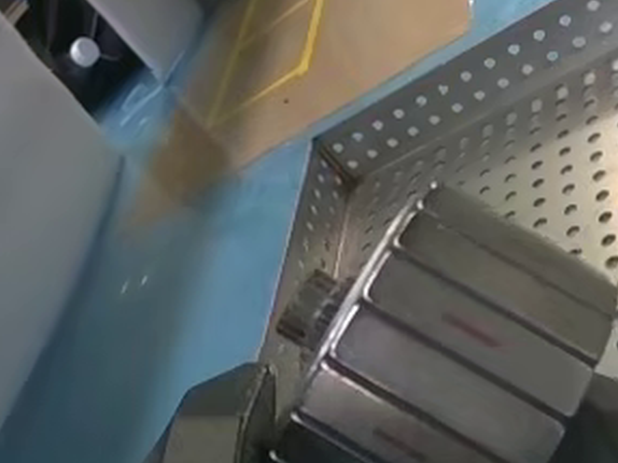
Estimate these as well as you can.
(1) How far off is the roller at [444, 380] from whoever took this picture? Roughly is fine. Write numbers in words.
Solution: Eight centimetres
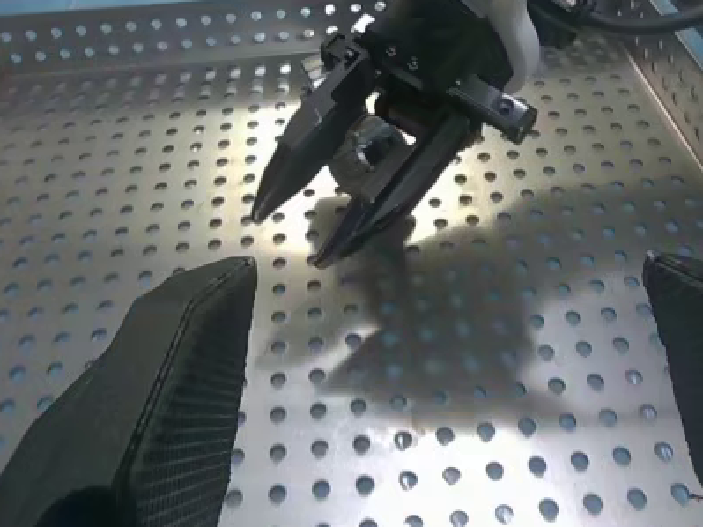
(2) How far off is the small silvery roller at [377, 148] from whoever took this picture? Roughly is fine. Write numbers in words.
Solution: Twenty-seven centimetres
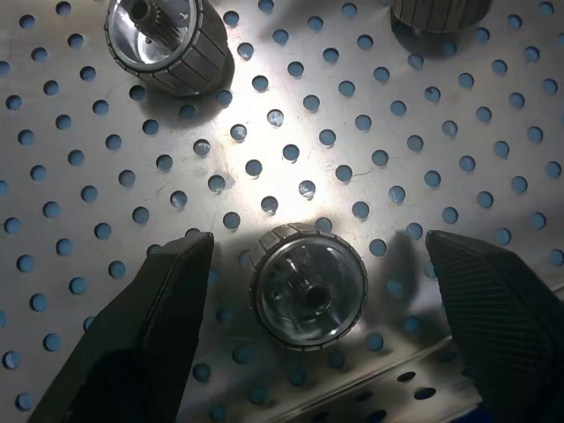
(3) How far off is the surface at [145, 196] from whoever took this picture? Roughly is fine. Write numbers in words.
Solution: Twelve centimetres
